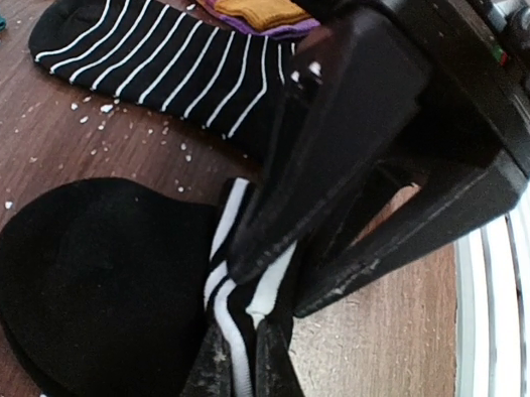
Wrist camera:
1. Is this statement false or true: the thinly striped sock at (111, 39) is not to the left of the tan sock at (265, 8)?
false
2. Would moving the tan sock at (265, 8) rightward in the camera view bring it horizontally closer to the thinly striped sock at (111, 39)?
no
